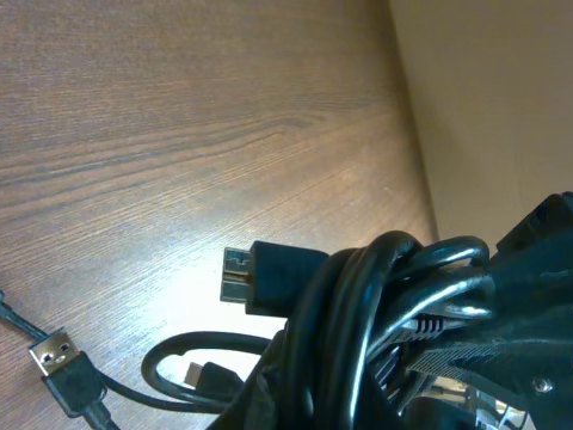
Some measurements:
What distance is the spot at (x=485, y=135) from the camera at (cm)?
75.7 centimetres.
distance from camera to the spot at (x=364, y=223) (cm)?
59.3 centimetres.
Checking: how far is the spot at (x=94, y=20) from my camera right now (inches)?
11.6 inches.
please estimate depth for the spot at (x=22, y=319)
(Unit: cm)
24.3 centimetres.
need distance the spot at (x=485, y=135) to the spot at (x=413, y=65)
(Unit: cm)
20.9 centimetres.
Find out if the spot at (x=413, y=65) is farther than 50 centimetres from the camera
Yes.
